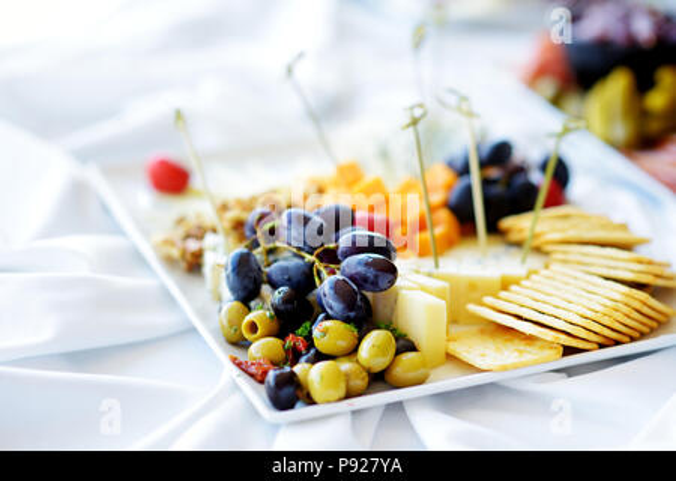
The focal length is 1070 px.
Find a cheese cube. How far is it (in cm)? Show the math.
Location: (422, 323)
Endpoints: (407, 290), (440, 364)
Size in pixels = √((440 − 407)² + (364 − 290)²) = 81 px
Actual size ≈ 3.3 cm
Depth = focal length × actual size ÷ size in pixels = 1070 × 3.3 ÷ 81 = 43.6 cm
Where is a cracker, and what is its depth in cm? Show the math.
Location: (531, 328)
Endpoints: (467, 307), (597, 347)
Size in pixels = √((597 − 467)² + (347 − 307)²) = 136 px
Actual size ≈ 5.4 cm
Depth = focal length × actual size ÷ size in pixels = 1070 × 5.4 ÷ 136 = 42.5 cm
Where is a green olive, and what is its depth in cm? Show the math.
Location: (407, 370)
Endpoints: (385, 379), (425, 363)
Size in pixels = √((425 − 385)² + (379 − 363)²) = 43 px
Actual size ≈ 1.7 cm
Depth = focal length × actual size ÷ size in pixels = 1070 × 1.7 ÷ 43 = 42.3 cm
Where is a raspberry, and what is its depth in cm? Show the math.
Location: (167, 175)
Endpoints: (147, 163), (187, 185)
Size in pixels = √((187 − 147)² + (185 − 163)²) = 46 px
Actual size ≈ 2.6 cm
Depth = focal length × actual size ÷ size in pixels = 1070 × 2.6 ÷ 46 = 60.5 cm
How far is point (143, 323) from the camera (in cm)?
47.3
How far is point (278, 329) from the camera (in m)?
0.443
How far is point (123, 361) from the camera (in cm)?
46.0
